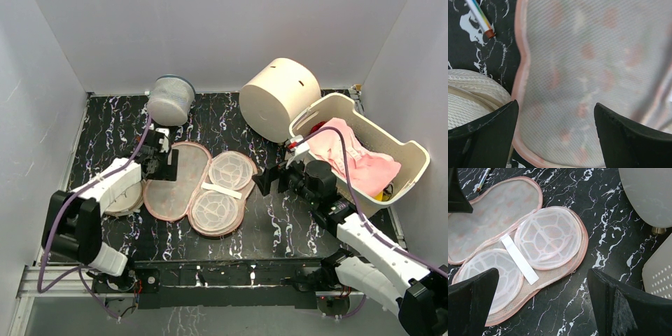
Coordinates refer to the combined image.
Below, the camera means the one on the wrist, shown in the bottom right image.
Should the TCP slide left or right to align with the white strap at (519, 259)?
Left.
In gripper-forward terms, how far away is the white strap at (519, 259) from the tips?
11.6 centimetres.
